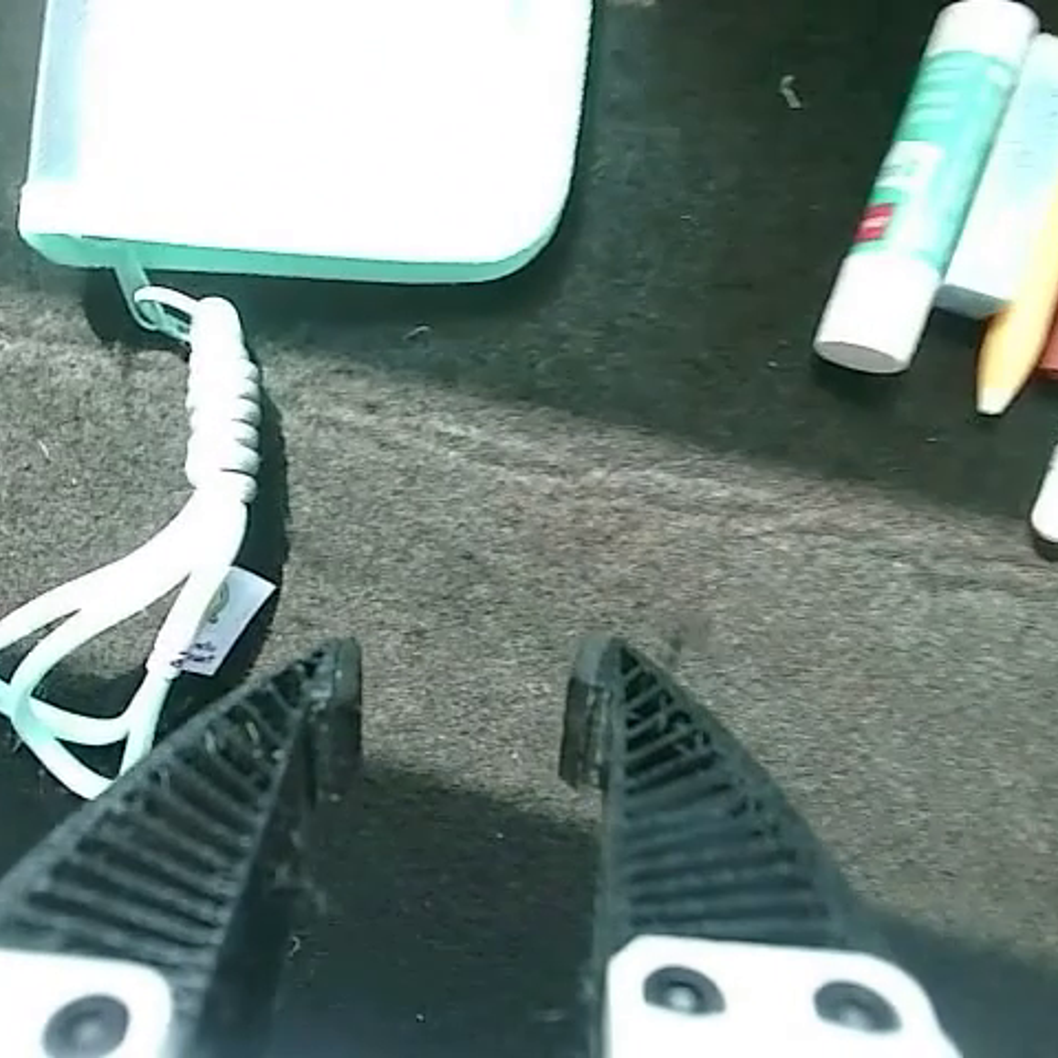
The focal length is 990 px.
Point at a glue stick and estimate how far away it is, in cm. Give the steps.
Pixel: (924, 186)
Edges: (882, 166), (970, 200)
Size in the image = sqrt((970 - 882)^2 + (200 - 166)^2) = 94 px
Physical size ≈ 2.2 cm
Distance from the camera = focal length * physical size / size in the image = 990 * 2.2 / 94 = 23.2 cm
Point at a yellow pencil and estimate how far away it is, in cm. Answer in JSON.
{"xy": [1012, 342], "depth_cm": 24.0}
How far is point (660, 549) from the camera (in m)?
0.248
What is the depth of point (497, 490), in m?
0.253
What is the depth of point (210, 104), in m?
0.266
